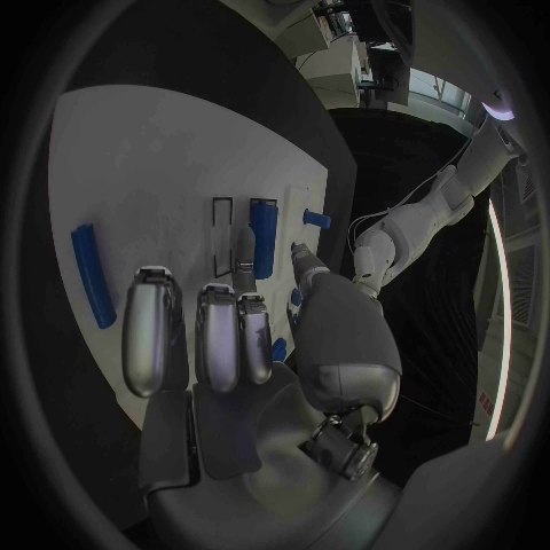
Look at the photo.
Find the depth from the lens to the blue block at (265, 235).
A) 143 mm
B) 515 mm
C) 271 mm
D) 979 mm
A
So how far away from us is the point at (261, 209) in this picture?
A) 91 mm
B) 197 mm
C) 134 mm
C
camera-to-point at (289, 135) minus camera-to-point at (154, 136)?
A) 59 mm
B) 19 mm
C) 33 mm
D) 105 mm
D
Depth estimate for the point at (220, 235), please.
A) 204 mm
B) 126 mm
B
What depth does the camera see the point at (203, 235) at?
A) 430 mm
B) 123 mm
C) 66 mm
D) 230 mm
B
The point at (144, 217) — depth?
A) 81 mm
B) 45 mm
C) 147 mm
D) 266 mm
A
